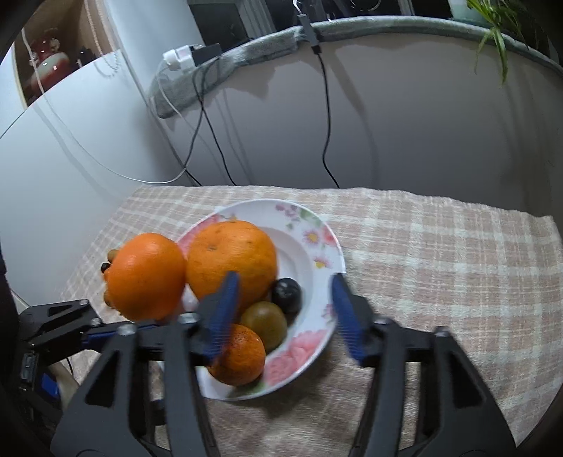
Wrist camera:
Someone says the small dark fruit at pixel <286, 291> is farther from the camera than the small orange fruit at pixel <239, 365>. Are they right?
Options: no | yes
yes
Which statement about distance from the camera is true: the small dark fruit at pixel <286, 291> is nearer or the small orange fruit at pixel <239, 365> is nearer?
Options: the small dark fruit is nearer | the small orange fruit is nearer
the small orange fruit is nearer
If you scatter-plot the objects' pixel coordinates on matplotlib's default y-up axes without inverting them, which of the small orange fruit at pixel <239, 365> or the small dark fruit at pixel <286, 291> is plotted higher?
Options: the small dark fruit | the small orange fruit
the small orange fruit
